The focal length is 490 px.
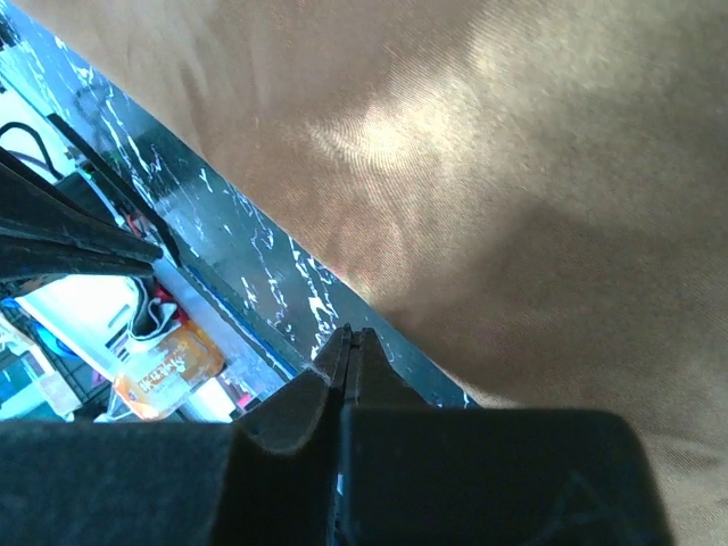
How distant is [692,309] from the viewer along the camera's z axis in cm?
7.9

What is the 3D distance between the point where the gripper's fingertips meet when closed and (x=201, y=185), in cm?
14.3

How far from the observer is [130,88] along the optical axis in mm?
226

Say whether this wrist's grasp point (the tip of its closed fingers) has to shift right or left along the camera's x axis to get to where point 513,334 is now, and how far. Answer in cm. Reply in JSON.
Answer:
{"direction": "right", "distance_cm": 4.1}

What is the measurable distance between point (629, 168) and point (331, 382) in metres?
0.063

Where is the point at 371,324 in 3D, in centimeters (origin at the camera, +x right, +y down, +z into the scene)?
(0.3, 2.1, 19.8)

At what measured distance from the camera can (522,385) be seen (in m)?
0.132

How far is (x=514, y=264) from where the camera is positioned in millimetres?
106

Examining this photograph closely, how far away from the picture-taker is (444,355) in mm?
155

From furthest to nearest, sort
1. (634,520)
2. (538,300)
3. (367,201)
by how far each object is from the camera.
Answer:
(367,201), (538,300), (634,520)

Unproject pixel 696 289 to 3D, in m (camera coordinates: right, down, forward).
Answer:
(0.053, 0.003, 0.076)

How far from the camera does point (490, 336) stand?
0.423 ft

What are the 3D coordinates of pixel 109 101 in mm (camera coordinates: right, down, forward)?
(-143, -96, 280)

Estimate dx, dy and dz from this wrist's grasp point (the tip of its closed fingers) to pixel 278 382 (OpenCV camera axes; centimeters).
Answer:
(-8.3, 9.2, 35.1)

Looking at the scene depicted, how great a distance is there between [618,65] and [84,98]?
13.61 inches

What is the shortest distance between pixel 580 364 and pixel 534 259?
0.028m

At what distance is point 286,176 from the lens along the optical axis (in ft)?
0.535

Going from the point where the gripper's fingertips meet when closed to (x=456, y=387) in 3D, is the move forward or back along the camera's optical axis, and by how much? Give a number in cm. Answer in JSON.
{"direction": "forward", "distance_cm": 2.7}

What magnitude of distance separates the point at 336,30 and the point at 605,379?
0.094 m

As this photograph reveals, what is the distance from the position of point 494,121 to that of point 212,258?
0.949ft

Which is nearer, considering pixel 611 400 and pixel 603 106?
pixel 603 106

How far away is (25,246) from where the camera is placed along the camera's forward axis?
14.4 cm

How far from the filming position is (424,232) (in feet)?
0.403

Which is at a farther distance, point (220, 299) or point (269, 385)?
point (269, 385)

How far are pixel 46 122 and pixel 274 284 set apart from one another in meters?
0.436

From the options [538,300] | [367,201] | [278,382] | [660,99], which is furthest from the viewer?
[278,382]
